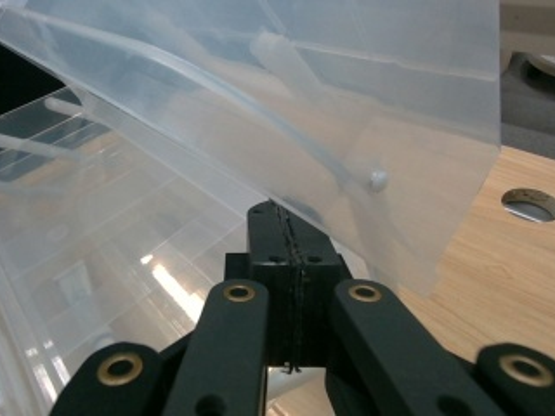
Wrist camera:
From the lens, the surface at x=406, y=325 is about 6.5cm away.
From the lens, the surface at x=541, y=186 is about 40.3cm away.
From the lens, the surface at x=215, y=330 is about 6.1cm away.
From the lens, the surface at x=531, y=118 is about 148.1cm away.
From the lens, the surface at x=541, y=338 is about 28.9cm away.
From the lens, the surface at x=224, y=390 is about 4.9cm away.
